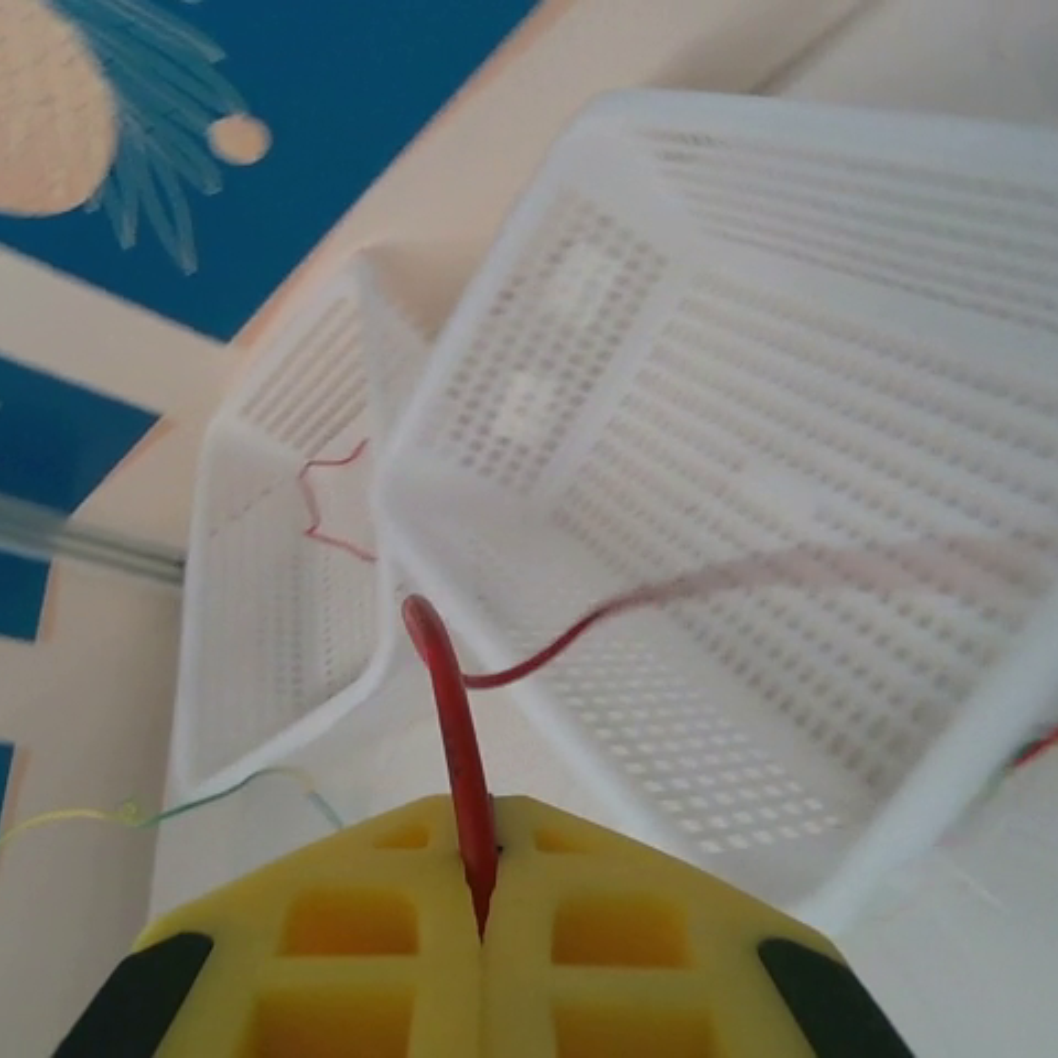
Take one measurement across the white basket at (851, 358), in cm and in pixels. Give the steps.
Actual size ≈ 26.2 cm
Opposite edges: (597, 790), (991, 127)
Apparent size = √((991 − 597)² + (790 − 127)²) = 771 px
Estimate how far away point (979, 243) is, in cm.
31.6
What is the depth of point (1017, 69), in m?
0.390
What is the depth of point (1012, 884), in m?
0.303
